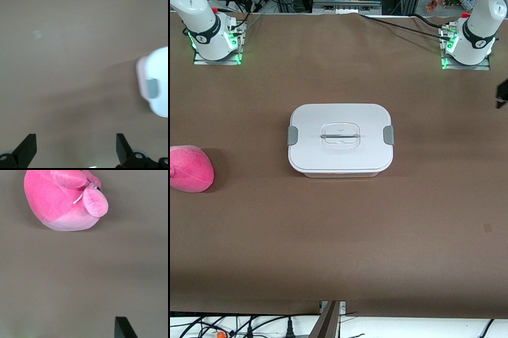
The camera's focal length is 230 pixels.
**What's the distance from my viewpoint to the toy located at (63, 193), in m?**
0.413

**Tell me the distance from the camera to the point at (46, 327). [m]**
0.704

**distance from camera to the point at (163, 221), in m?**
0.609

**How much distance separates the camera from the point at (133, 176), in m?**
0.562

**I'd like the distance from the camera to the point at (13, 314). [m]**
0.681

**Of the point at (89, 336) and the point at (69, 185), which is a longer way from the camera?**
point at (89, 336)

